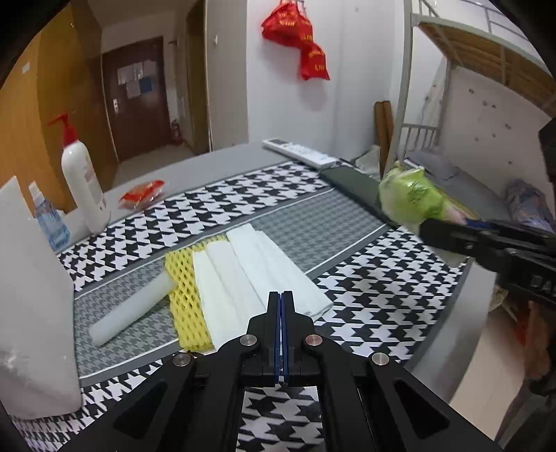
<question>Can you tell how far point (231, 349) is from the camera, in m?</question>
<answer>It's 0.072 m away.</answer>
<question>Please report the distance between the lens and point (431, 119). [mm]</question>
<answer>1396 mm from the camera.</answer>
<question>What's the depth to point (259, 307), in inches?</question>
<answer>Maybe 6.6 in.</answer>
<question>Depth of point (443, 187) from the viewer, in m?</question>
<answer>The depth is 0.970 m.</answer>
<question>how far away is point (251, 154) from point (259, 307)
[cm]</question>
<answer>Roughly 37.3 cm.</answer>
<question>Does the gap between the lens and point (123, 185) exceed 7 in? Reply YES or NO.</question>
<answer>YES</answer>
